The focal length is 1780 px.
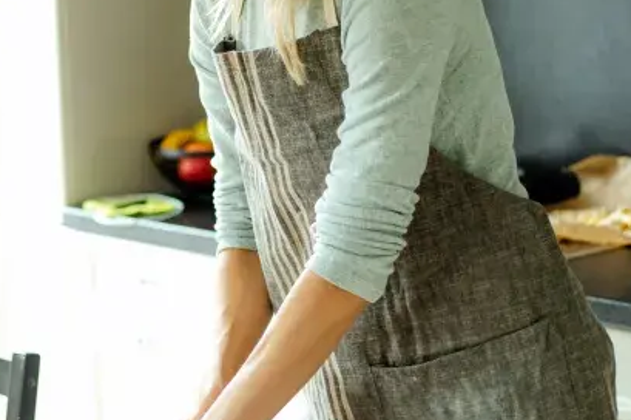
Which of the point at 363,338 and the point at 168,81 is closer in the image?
the point at 363,338

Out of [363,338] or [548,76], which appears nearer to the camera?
[363,338]

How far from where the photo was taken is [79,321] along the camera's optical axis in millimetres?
3401

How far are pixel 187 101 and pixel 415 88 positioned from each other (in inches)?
74.3

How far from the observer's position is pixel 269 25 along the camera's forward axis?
1887 millimetres

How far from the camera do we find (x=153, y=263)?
3.20 meters

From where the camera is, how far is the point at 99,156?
3.39 m

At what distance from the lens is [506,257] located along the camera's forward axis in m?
1.89

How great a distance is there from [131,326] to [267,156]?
4.47 feet

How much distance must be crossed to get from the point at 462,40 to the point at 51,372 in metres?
1.91

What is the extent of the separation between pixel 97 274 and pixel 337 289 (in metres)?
1.66

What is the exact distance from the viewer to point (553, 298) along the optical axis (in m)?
1.91

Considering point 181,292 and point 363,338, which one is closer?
point 363,338

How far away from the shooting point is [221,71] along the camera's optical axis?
1.97 m

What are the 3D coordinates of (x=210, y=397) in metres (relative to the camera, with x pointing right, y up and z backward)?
(-0.12, -0.21, -1.96)

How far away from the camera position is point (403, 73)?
170cm

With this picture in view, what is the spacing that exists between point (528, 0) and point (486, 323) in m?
1.46

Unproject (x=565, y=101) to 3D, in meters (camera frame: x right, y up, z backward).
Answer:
(0.45, 0.19, -3.23)

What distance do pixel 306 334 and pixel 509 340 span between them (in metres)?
0.27

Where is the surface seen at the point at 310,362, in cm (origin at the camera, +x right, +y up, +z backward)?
(0, -15, -172)

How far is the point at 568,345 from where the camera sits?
191 centimetres
